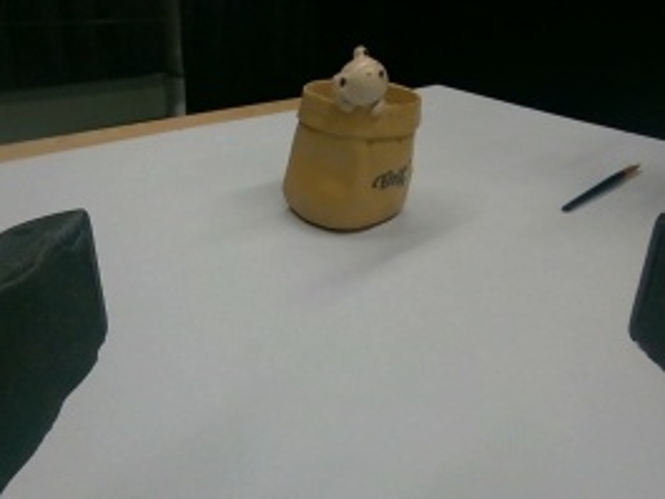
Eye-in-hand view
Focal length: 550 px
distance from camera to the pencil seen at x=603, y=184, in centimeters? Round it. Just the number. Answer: 45
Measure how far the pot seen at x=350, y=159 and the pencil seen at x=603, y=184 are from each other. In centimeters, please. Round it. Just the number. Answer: 25
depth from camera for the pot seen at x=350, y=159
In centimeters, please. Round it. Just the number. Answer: 32
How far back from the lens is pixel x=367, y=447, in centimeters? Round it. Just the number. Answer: 19
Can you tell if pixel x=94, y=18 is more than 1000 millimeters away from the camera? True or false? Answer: true
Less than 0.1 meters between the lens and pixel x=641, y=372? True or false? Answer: false
